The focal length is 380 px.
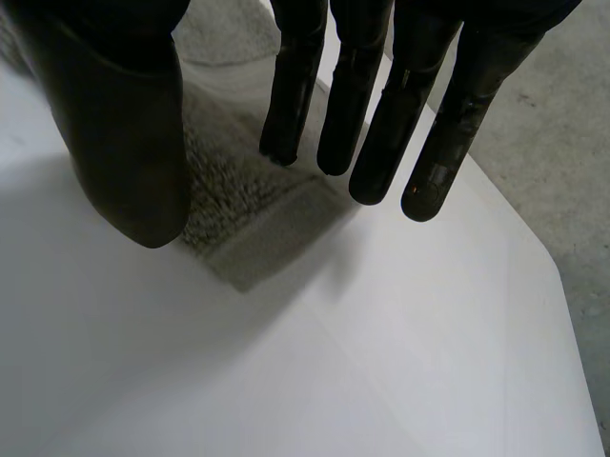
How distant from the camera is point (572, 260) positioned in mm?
589

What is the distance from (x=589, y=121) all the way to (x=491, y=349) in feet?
1.506

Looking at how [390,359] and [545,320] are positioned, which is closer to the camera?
[390,359]

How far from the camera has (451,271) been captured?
0.847 feet

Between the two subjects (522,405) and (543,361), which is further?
(543,361)

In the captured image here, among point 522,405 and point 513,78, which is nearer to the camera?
point 522,405

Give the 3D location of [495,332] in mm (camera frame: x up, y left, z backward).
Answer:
(-74, -133, -257)

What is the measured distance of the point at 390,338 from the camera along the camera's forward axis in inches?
6.82

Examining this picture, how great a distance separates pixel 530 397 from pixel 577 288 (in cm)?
45.7

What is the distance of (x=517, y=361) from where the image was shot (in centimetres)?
26.1

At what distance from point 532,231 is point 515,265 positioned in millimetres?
260

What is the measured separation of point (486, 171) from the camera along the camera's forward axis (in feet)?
1.980

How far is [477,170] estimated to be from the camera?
1.897 feet

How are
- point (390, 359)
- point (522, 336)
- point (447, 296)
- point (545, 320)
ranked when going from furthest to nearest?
point (545, 320) → point (522, 336) → point (447, 296) → point (390, 359)

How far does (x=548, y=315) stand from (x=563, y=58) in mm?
363

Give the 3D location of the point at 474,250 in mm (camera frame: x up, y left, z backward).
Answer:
(-22, -146, -317)

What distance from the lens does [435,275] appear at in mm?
235

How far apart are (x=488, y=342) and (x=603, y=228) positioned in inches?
18.20

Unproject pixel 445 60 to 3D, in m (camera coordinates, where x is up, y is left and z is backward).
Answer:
(0.255, -0.222, -0.576)

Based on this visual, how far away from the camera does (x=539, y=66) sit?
526 mm

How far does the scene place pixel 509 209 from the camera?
570mm

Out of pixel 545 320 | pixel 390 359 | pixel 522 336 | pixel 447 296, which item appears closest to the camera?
pixel 390 359

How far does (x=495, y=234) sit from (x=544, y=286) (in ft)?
0.344
